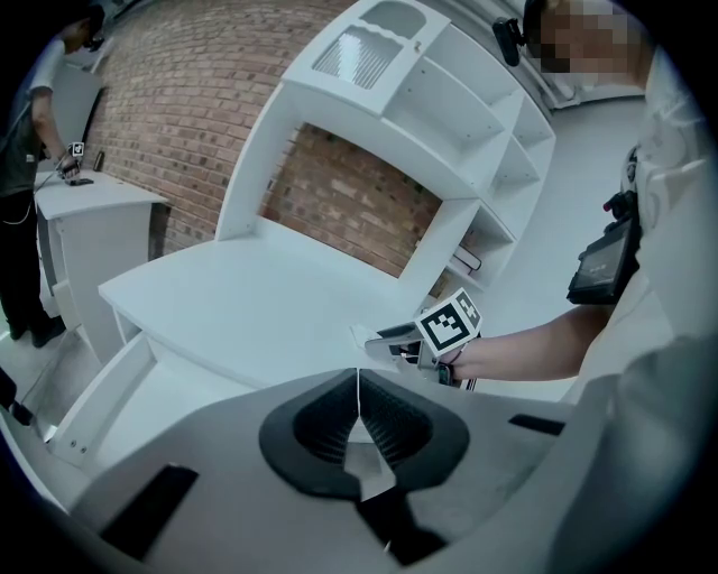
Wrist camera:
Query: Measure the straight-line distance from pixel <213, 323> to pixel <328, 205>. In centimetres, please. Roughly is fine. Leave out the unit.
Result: 65
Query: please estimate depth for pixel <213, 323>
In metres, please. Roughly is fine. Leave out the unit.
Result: 0.21
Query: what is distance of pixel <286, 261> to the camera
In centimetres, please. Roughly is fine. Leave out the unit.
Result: 56
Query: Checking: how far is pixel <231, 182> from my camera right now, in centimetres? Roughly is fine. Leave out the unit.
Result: 36
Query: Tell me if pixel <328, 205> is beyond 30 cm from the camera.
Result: yes
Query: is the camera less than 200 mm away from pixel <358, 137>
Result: no
